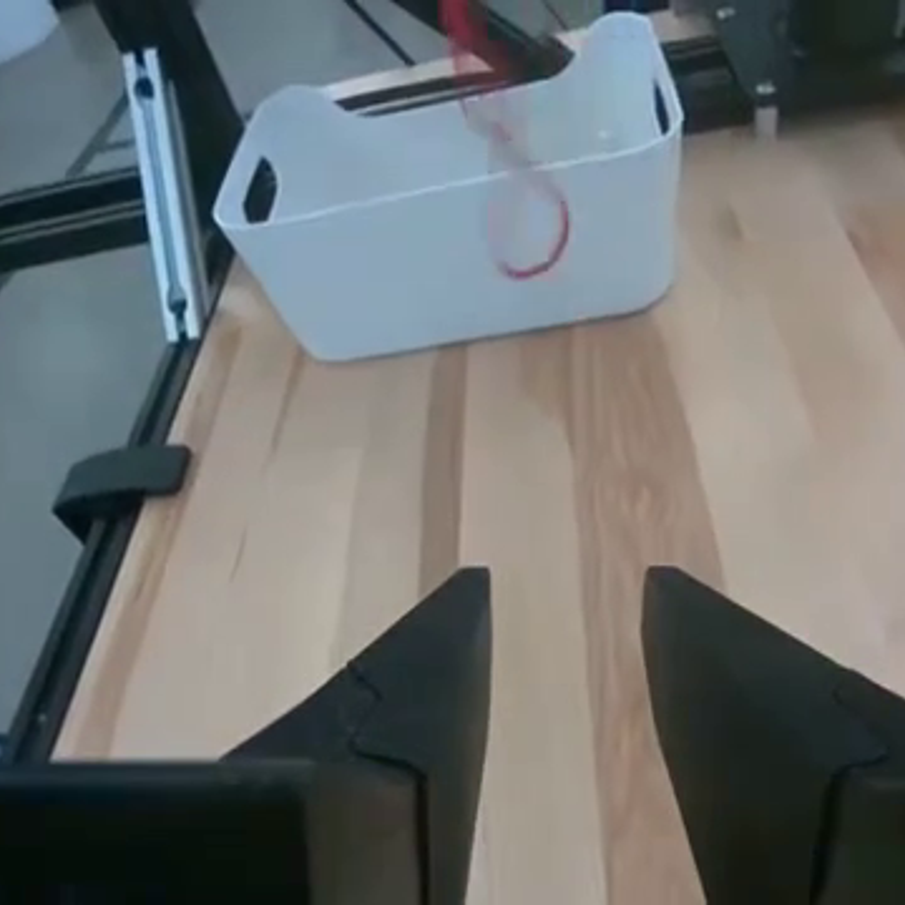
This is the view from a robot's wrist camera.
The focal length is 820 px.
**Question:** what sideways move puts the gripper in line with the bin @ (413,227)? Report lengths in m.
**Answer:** 0.043 m left to line up with the bin @ (413,227).

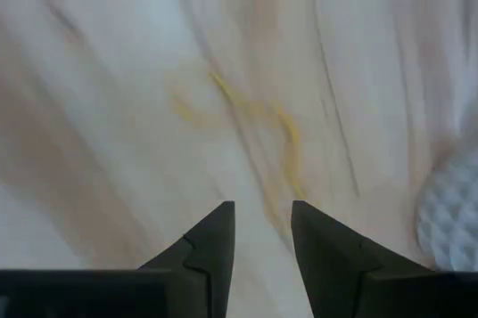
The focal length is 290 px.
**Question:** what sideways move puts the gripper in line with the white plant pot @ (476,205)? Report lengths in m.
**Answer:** 0.174 m right to line up with the white plant pot @ (476,205).

